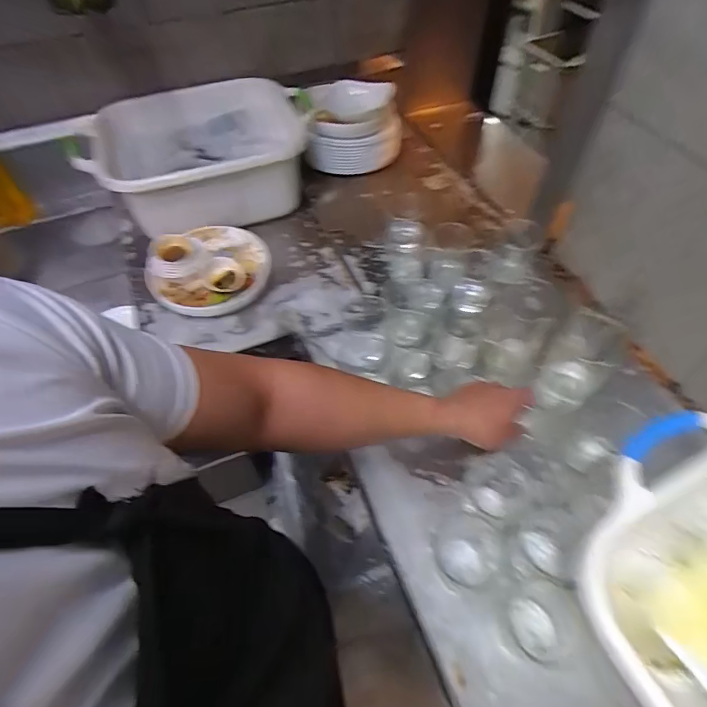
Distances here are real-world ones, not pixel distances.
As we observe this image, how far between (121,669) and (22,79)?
1169 mm

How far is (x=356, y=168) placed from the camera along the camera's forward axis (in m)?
1.043

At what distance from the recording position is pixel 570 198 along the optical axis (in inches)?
30.65

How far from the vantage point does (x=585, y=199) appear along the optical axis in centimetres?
75.4

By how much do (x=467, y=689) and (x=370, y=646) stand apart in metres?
0.965

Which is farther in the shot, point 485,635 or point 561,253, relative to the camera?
point 561,253

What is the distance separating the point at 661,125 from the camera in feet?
2.005

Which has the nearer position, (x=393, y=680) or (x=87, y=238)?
(x=87, y=238)

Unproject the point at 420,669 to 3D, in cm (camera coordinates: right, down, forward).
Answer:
(18.9, 88.7, 126.2)

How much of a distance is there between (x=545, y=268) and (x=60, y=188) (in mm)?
1054

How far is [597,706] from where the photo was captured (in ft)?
1.581

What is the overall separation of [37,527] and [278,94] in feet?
3.210

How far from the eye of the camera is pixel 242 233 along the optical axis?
911mm

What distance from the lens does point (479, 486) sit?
2.017 feet

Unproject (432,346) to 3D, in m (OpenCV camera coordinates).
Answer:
(0.132, -0.011, 0.748)

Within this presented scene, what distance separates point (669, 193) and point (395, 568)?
64.0 cm

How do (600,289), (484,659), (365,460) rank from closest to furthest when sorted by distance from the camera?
(484,659), (365,460), (600,289)

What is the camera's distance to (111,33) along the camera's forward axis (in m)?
0.842

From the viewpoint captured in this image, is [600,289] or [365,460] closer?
[365,460]

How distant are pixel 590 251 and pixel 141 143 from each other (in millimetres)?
911

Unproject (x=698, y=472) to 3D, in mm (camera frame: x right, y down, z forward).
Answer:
(342, 118, 445)

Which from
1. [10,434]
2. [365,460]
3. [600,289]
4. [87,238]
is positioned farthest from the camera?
[87,238]

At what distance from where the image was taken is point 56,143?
0.925 meters
